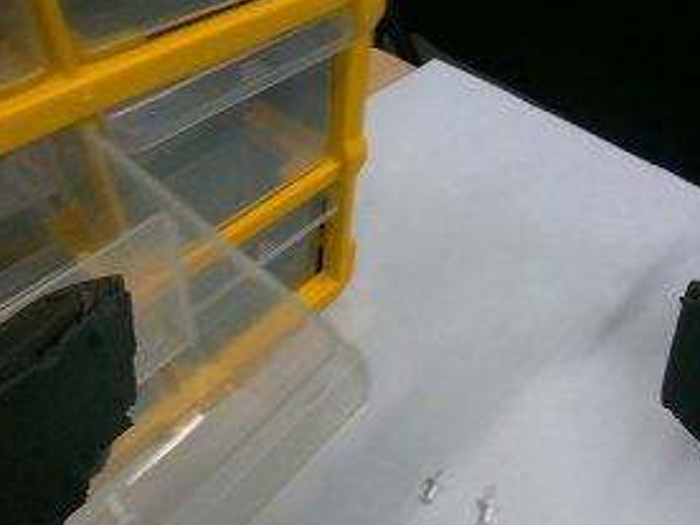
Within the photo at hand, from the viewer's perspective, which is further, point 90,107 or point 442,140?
point 442,140

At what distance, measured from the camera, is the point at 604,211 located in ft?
1.53

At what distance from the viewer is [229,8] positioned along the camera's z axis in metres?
0.20

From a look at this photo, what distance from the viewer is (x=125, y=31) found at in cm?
17.3

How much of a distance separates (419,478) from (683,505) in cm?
15.2

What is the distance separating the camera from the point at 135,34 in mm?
176

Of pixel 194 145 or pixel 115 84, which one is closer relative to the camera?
pixel 115 84

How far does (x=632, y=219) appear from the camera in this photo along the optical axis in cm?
46.2

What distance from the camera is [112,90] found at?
0.568ft

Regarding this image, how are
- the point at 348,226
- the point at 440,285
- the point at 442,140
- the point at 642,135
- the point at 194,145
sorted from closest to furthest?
1. the point at 194,145
2. the point at 348,226
3. the point at 440,285
4. the point at 442,140
5. the point at 642,135

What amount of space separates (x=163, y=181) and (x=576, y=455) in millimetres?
276

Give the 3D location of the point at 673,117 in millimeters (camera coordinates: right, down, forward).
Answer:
(351, -157, 601)

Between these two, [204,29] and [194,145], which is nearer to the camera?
[204,29]

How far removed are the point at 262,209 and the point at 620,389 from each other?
258 millimetres

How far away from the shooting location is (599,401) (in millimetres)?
348

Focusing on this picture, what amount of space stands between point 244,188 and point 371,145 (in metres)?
0.27

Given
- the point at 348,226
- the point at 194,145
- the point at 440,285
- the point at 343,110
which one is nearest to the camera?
the point at 194,145

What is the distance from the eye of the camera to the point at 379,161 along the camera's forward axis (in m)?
0.49

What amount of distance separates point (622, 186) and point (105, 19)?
451 millimetres

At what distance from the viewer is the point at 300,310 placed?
0.465 ft

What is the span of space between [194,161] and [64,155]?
4.8cm

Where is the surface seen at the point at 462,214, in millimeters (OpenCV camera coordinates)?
(92, -39, 454)

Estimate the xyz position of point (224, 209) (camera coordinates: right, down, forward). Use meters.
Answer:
(-0.058, -0.024, 0.253)
